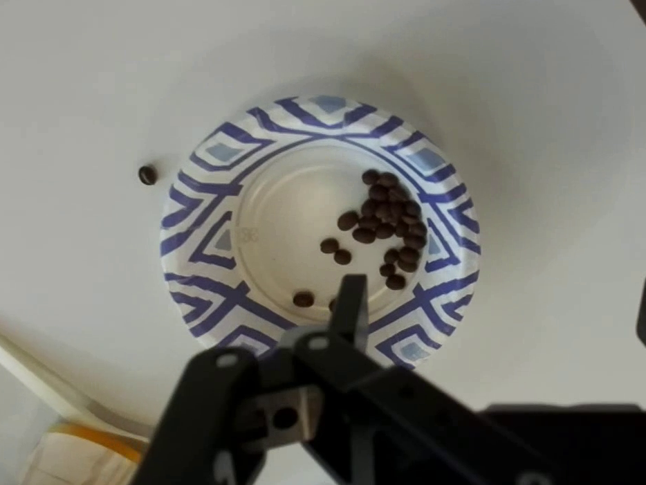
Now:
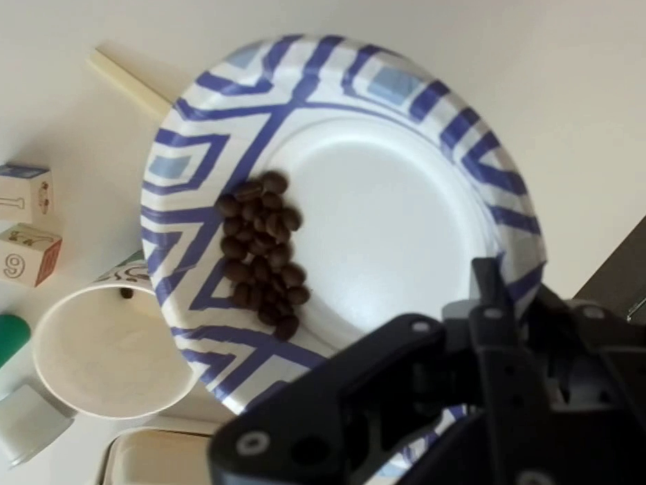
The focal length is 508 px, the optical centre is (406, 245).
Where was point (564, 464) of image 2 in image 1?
on the gripper
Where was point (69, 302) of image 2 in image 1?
out of view
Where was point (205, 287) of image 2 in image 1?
moved
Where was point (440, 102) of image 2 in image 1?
moved
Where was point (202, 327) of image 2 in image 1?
moved
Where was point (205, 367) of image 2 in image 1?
moved
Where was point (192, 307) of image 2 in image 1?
moved
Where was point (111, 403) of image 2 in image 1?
out of view
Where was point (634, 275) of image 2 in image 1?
out of view
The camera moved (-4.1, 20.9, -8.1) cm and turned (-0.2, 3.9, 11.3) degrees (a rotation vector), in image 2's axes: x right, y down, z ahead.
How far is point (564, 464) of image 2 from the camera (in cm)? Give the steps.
In image 1: it moves with the camera, so can't triangulate
Estimated depth ≈ 7.4 cm
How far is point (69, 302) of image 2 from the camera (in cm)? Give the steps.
In image 1: out of view, so can't triangulate
Estimated depth ≈ 29.4 cm
